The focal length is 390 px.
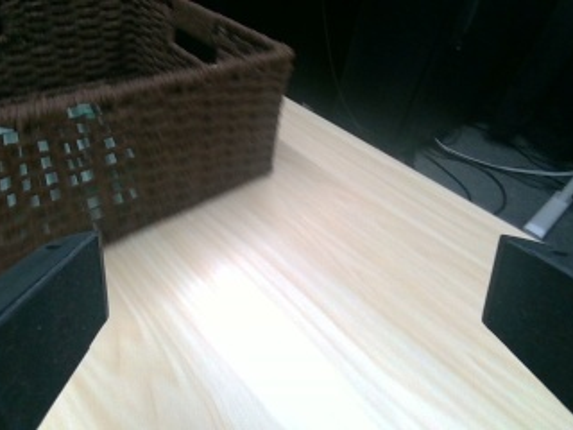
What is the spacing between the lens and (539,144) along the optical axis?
2.02m

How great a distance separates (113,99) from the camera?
228 millimetres

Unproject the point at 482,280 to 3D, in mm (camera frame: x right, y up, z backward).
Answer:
(162, -54, -336)

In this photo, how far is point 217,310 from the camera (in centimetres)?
26.6

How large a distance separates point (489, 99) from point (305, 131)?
6.521 feet

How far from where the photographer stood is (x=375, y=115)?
1.63 metres

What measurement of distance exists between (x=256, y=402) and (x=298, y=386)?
2.7 cm

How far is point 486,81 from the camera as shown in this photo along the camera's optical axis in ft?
6.45

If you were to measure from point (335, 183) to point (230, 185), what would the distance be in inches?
4.38

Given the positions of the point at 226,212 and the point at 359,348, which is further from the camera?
the point at 226,212

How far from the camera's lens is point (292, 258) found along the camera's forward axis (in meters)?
0.32

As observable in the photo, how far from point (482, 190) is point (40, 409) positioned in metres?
1.92

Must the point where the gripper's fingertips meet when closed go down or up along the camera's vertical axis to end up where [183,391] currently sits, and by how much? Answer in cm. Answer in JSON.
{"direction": "down", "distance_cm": 9.6}

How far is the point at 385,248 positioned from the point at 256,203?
0.12 metres

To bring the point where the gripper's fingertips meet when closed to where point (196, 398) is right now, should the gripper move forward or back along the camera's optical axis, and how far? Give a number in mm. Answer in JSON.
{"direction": "forward", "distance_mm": 106}

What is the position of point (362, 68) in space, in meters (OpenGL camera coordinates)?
(0.290, 0.564, -1.527)

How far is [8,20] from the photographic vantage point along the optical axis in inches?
14.40

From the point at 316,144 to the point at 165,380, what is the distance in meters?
0.31

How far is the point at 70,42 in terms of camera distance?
0.42 m

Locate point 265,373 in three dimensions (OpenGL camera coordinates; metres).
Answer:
(-0.013, -0.097, -0.239)

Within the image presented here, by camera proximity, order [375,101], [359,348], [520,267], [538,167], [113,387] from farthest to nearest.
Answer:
[538,167]
[375,101]
[359,348]
[113,387]
[520,267]

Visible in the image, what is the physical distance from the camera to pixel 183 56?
414 millimetres

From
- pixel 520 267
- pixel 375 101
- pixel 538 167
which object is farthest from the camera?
pixel 538 167

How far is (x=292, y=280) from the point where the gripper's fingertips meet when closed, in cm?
19.0

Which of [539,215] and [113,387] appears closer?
[113,387]

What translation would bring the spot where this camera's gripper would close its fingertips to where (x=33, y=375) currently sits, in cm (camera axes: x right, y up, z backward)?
(-4.2, -2.0, 5.2)
